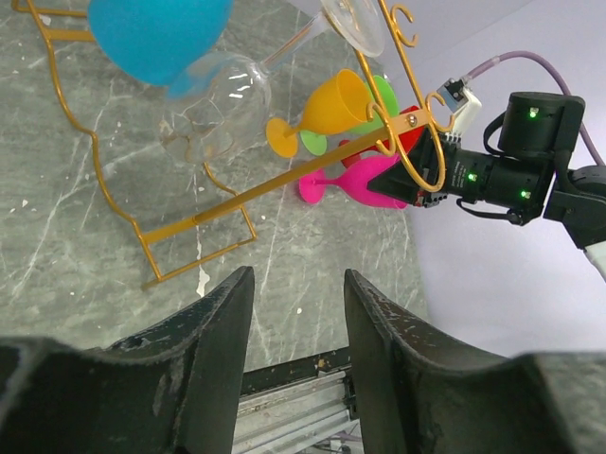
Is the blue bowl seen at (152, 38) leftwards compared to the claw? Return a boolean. true
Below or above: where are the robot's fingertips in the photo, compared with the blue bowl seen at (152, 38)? below
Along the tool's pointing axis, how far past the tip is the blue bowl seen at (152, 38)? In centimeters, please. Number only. 18
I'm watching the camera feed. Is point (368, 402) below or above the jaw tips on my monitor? below
